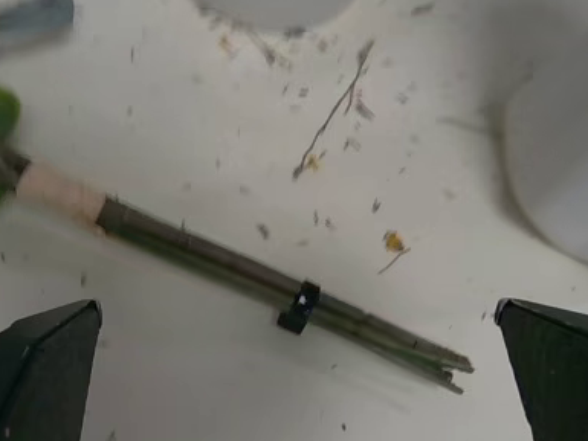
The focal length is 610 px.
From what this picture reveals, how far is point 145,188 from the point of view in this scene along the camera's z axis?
0.619 ft

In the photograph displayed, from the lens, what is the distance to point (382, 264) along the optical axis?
193mm

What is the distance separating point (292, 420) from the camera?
0.167 meters

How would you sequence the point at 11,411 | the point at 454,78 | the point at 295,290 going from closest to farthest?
the point at 11,411, the point at 295,290, the point at 454,78

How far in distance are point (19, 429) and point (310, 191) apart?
0.144 metres

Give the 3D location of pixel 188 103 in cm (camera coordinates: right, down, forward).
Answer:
(-3.6, -4.0, 20.5)

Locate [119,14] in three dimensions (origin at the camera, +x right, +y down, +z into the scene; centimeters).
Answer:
(-6.2, -7.3, 21.5)

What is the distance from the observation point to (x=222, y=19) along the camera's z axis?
222 mm

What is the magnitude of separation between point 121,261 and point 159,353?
3.1 cm

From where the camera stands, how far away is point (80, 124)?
19.4 centimetres

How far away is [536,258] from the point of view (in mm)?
203

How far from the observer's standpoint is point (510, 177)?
20.5cm

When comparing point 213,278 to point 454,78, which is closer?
point 213,278

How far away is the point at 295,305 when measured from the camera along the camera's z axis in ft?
0.543

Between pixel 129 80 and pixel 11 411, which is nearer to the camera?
pixel 11 411

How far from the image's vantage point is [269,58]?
0.719 ft

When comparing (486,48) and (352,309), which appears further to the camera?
(486,48)

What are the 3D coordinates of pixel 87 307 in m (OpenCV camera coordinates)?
(-0.034, 0.014, 0.096)

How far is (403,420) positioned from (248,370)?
0.048 metres

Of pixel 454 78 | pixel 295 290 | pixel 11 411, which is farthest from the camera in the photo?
pixel 454 78

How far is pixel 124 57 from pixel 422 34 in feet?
0.363

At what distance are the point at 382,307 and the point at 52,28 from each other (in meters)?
0.138

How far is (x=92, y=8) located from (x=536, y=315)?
186 mm
